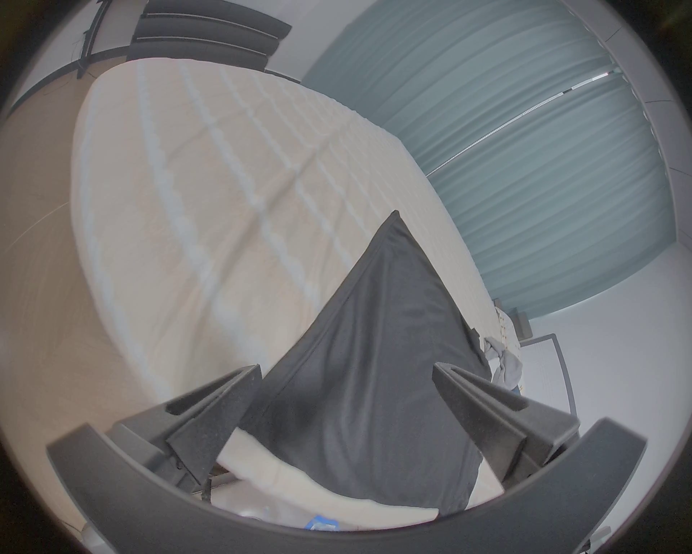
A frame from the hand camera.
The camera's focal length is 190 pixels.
Operator: Now find how far pixel <406, 224> is from pixel <262, 251>. Answer in millimeters.
Robot: Somewhere around 356 millimetres.
Operator: Please estimate how far pixel <351, 363> lies from pixel <296, 327>. Answer in millimeters.
Robot: Around 64 millimetres, point to point.
Operator: Tell me how far into the scene pixel <479, 304> sits, measured from the camera. Answer in millimeters.
Robot: About 755 millimetres from the camera.
Operator: Estimate how far from the lens pixel <351, 363> is. Answer in millimeters.
Robot: The depth is 169 millimetres.
Operator: Compute the depth of pixel <262, 251> in camera coordinates. Answer in millimeters.
Robot: Pixel <262, 251> sits about 157 millimetres away.
